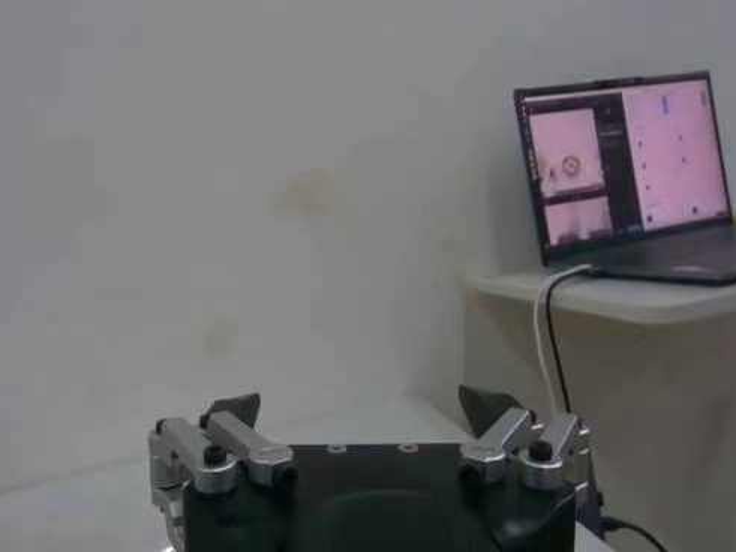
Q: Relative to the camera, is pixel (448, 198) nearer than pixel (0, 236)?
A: no
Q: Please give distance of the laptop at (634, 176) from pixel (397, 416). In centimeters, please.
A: roughly 51.3 centimetres
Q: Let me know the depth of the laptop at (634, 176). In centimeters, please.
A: roughly 78.1 centimetres
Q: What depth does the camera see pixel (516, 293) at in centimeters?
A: roughly 68.1 centimetres
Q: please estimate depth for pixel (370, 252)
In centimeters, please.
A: roughly 75.0 centimetres
